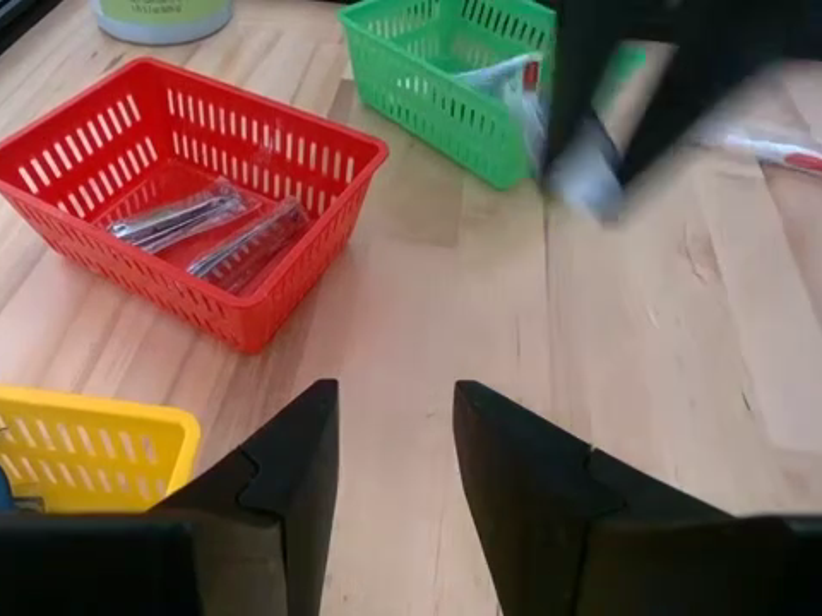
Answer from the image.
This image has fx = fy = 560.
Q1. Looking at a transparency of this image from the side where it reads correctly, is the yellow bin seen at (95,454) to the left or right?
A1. Left

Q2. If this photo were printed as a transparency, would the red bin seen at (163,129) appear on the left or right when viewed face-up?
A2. Left

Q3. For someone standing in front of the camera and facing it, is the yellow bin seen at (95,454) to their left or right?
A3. Right

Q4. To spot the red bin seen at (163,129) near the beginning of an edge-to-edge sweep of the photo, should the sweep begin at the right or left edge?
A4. Left

